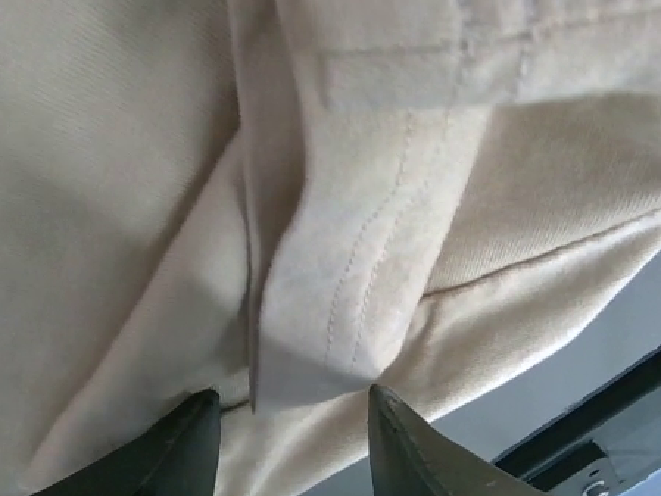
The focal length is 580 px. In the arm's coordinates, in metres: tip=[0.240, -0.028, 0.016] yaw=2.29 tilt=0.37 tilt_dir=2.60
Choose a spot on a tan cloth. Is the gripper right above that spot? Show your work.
Tan cloth: pixel (108, 195)
Spot straight below the gripper: (290, 401)
Gap right in the picture: about -0.031 m
Gap up in the picture: about 0.072 m
Picture right, in the arm's axes = (cos(yaw), sin(yaw)) = (cos(2.29), sin(2.29)) = (-0.659, 0.752)
Picture up, in the arm's axes = (-sin(yaw), cos(yaw)) = (-0.752, -0.659)
Move = gap right * picture right + gap up * picture up = -0.031 * (-0.659, 0.752) + 0.072 * (-0.752, -0.659) = (-0.034, -0.071) m
Goal = tip + move = (0.240, -0.028) + (-0.034, -0.071) = (0.206, -0.099) m
Distance to move = sqrt((-0.034)^2 + (-0.071)^2) = 0.079 m
Lined up (within 0.02 m)? 0.079 >= 0.02, so no
